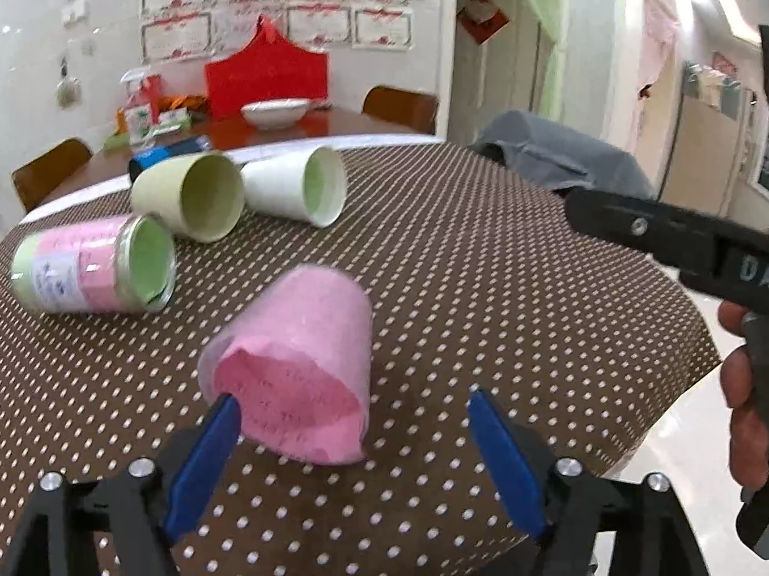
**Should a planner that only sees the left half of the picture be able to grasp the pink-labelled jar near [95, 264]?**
yes

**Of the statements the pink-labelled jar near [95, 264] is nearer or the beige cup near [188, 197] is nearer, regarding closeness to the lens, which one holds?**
the pink-labelled jar is nearer

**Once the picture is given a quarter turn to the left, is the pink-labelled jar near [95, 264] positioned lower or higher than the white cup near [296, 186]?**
lower

